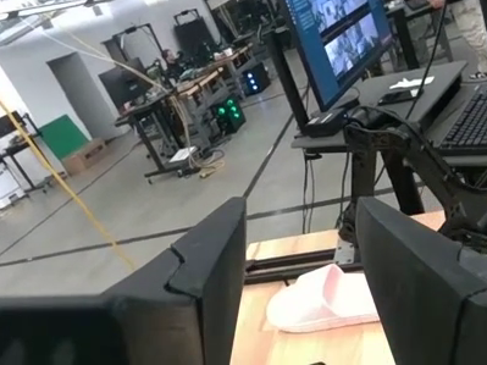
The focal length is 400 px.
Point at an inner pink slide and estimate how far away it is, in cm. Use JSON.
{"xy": [327, 303], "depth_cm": 61.8}
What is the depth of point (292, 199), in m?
3.186
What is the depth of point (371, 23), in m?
1.486
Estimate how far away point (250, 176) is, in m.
3.896
